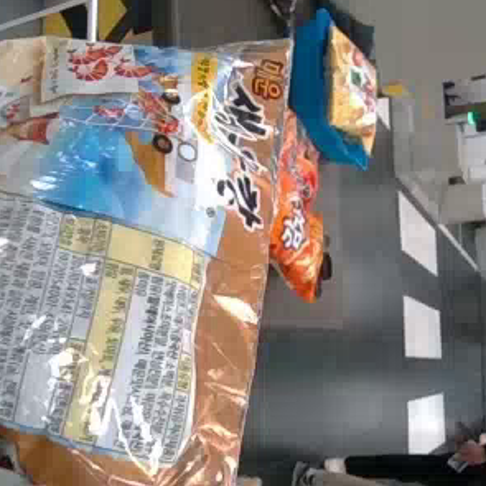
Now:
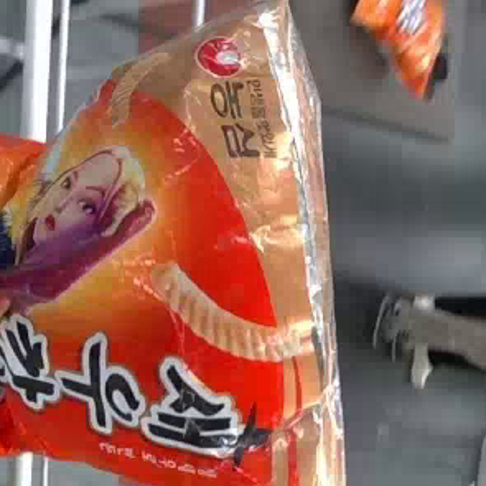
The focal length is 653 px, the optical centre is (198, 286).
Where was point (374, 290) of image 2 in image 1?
[284, 460]
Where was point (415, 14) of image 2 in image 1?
[298, 229]
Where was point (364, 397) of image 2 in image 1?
out of view
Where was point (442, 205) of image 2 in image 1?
[340, 364]
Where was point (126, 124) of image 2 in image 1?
moved
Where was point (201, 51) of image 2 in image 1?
moved
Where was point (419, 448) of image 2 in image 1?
out of view
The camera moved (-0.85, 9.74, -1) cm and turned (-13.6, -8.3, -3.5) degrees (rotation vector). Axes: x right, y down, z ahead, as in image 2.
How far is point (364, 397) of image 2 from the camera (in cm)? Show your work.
Same point in image 1: out of view, so can't triangulate
Estimated depth: about 321.7 cm
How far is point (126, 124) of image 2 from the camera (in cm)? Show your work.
Same point in image 1: it moved, so can't triangulate
Estimated depth: about 17.9 cm
